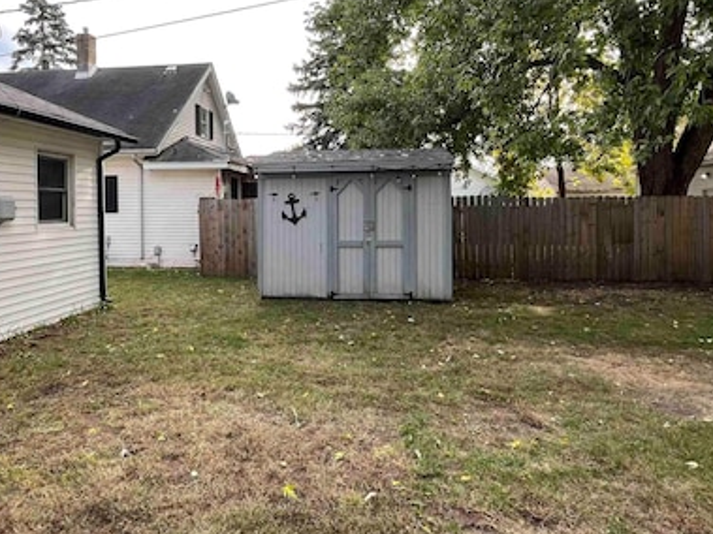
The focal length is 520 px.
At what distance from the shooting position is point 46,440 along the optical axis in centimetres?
350

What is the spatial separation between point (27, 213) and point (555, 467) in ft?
20.7

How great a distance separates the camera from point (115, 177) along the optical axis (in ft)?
42.0

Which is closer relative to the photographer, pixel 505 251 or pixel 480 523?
pixel 480 523

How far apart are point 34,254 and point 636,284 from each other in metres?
9.80

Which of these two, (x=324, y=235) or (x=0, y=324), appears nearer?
(x=0, y=324)

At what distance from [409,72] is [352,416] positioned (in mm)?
9225

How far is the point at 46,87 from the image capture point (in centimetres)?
1597

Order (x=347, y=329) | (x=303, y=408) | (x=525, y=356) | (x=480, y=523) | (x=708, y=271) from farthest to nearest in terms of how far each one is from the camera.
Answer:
1. (x=708, y=271)
2. (x=347, y=329)
3. (x=525, y=356)
4. (x=303, y=408)
5. (x=480, y=523)

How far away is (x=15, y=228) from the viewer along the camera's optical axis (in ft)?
20.0

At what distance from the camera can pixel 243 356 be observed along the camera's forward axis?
213 inches

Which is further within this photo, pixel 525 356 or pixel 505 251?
pixel 505 251

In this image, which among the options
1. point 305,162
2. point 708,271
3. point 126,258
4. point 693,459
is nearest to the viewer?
point 693,459

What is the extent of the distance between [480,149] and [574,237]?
10.2 ft

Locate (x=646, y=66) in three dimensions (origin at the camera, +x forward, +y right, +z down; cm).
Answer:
(731, 407, -286)

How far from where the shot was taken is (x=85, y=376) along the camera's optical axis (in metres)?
4.76

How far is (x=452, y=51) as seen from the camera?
8.92 m

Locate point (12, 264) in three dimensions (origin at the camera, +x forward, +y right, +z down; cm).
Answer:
(607, -411, -6)

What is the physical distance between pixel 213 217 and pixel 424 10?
19.7 ft

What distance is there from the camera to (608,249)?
1016 cm

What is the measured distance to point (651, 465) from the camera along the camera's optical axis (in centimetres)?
329

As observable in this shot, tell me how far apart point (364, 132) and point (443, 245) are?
14.3 ft

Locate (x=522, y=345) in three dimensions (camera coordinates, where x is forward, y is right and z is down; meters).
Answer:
(6.02, 1.82, 0.83)
